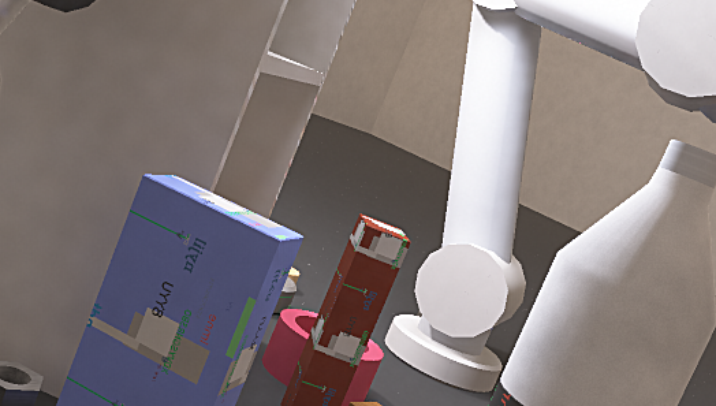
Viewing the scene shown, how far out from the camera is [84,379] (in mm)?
526

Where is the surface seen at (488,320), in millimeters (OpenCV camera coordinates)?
(144, 131, 1024)

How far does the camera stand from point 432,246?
2.047 meters

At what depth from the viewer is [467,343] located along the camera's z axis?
1.060 metres

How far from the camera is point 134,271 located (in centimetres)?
51.5

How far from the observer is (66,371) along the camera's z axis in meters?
0.619

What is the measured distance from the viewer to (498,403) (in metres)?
0.499

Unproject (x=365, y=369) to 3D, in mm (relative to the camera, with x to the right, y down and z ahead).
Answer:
(7, 152, 836)

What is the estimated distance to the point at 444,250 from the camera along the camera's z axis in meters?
1.042

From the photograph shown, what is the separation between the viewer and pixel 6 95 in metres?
0.605

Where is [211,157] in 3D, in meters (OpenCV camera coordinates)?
(-0.096, -0.029, 0.595)

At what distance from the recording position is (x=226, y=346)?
0.500 m
